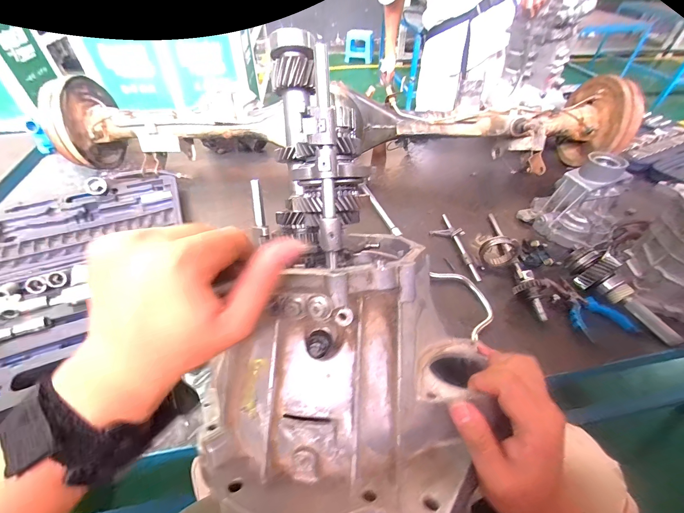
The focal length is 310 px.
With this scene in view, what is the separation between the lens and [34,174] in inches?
32.05

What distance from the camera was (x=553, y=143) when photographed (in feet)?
2.978

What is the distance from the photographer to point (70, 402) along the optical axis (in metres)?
0.165

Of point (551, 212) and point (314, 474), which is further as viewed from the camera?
point (551, 212)

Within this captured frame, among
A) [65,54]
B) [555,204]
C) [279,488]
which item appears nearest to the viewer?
[279,488]

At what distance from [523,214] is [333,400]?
0.685m

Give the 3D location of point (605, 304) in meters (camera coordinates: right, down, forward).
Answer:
(0.451, 0.083, 0.524)

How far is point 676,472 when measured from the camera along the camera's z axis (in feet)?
2.778

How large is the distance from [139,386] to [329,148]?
8.54 inches

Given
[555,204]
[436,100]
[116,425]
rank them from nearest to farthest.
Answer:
[116,425]
[555,204]
[436,100]

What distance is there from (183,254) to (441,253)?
600mm

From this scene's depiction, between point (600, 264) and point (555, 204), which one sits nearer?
point (600, 264)

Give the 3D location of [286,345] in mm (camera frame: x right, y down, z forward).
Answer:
(-48, 77, 265)

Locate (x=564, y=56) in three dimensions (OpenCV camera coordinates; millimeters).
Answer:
(576, -519, 793)

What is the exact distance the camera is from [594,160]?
0.619m

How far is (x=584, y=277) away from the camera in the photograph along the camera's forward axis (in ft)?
1.835

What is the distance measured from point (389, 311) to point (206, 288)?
0.161 metres

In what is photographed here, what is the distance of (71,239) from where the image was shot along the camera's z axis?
0.643 metres

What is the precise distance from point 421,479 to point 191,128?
0.875 metres

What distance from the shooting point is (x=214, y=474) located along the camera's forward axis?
252 mm

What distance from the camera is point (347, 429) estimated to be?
237mm

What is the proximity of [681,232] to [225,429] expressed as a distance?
71.9 cm

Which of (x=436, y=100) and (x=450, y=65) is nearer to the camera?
(x=450, y=65)
